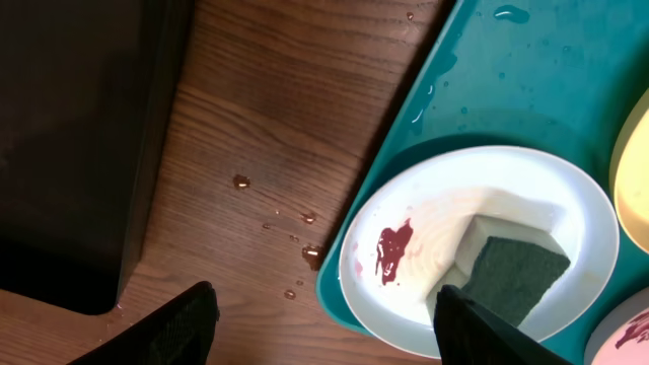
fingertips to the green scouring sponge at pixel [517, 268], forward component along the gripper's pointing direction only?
3.8 inches.
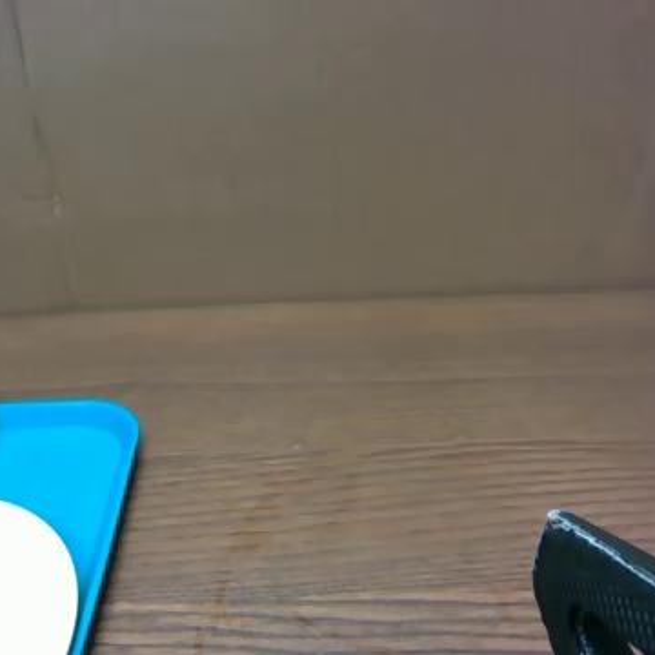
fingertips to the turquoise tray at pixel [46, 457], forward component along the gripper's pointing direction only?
10.1 inches.
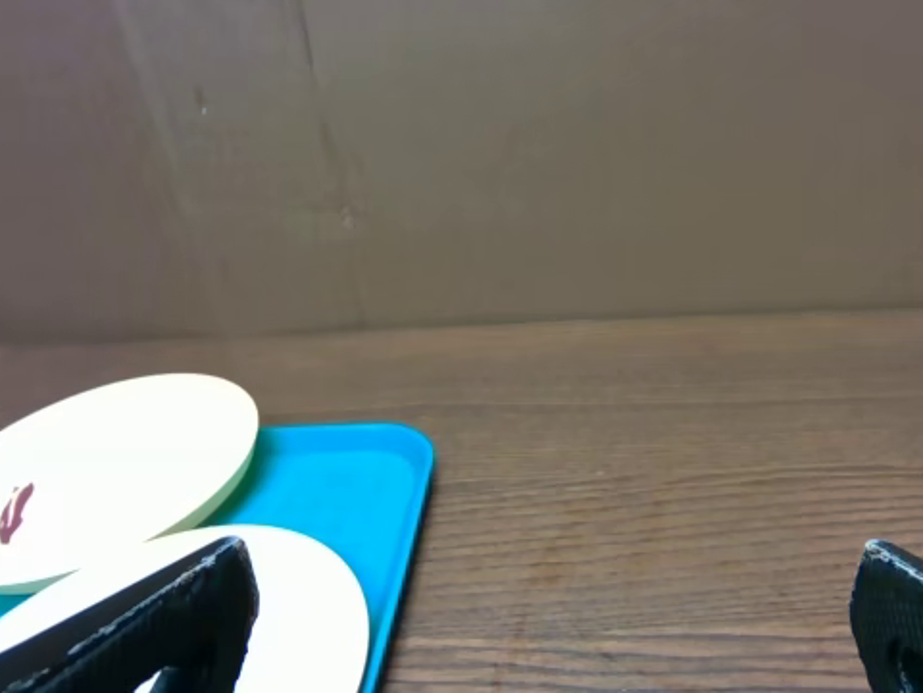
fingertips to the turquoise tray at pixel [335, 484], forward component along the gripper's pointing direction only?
10.1 inches.
